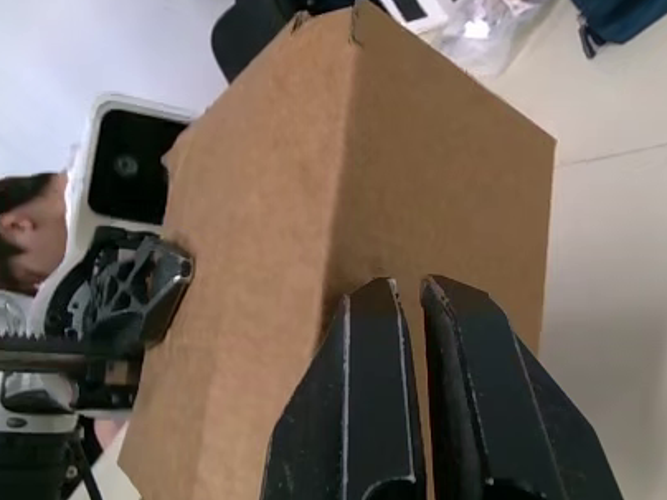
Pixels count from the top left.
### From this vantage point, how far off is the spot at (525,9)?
around 52.2 centimeters

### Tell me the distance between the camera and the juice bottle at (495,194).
no juice bottle in this image

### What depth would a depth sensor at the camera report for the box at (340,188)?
around 10.7 centimeters

